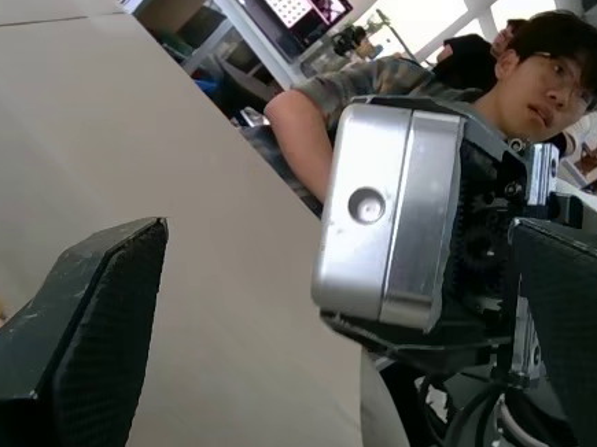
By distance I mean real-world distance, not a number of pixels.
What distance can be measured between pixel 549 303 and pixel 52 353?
0.076 metres

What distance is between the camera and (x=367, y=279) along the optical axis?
0.335 ft

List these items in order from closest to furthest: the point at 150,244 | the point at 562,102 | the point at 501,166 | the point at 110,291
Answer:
1. the point at 110,291
2. the point at 150,244
3. the point at 501,166
4. the point at 562,102

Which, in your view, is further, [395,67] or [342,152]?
[395,67]

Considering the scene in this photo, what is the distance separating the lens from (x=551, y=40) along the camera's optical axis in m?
0.872

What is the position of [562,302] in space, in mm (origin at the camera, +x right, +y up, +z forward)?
(42, -13, 87)

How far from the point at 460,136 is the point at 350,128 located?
21mm

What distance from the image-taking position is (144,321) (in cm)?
8.9

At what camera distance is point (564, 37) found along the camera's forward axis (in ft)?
2.842

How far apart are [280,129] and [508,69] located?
0.399 m

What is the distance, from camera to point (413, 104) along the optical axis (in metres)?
0.112

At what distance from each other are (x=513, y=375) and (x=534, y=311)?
36mm

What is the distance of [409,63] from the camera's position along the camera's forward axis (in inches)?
37.48

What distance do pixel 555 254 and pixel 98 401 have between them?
0.072 metres

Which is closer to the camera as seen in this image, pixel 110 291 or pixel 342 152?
pixel 110 291

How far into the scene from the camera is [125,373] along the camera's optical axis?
0.257ft

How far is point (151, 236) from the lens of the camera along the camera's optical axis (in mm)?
95

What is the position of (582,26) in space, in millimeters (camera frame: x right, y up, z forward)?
(460, 320, 866)

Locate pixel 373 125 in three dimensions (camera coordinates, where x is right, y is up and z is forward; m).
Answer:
(0.015, 0.019, 0.107)

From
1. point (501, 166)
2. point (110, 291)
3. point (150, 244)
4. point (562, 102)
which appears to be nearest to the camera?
point (110, 291)

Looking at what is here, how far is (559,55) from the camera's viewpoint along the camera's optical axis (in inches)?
34.14

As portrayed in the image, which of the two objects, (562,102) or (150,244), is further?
(562,102)

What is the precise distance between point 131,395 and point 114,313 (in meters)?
0.014
